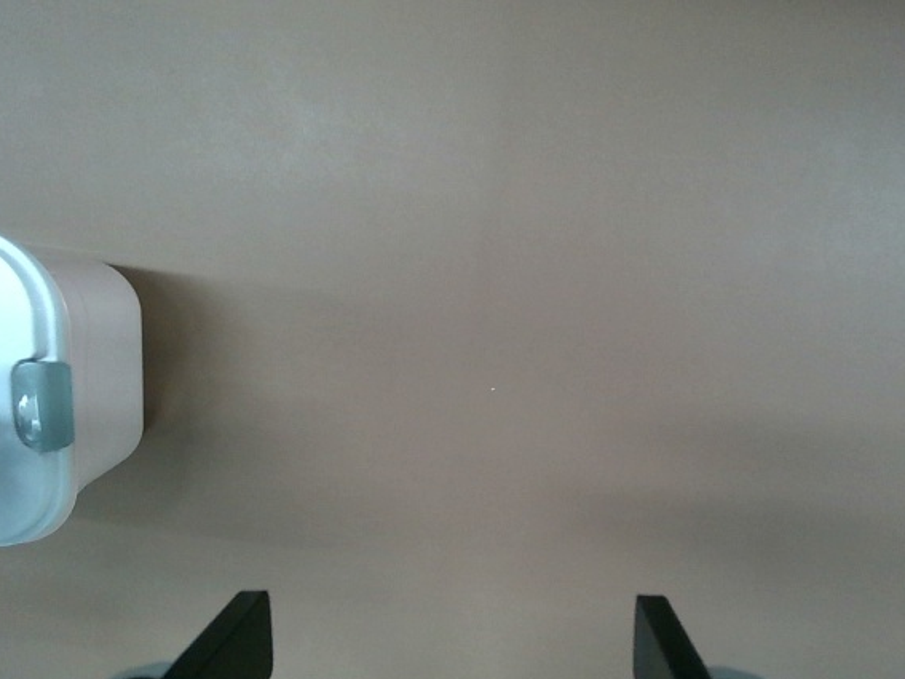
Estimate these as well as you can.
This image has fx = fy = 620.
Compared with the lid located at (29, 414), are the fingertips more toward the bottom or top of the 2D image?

Bottom.

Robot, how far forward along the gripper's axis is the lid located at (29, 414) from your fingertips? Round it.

Approx. 0.27 metres.

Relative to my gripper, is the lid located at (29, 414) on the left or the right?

Left.

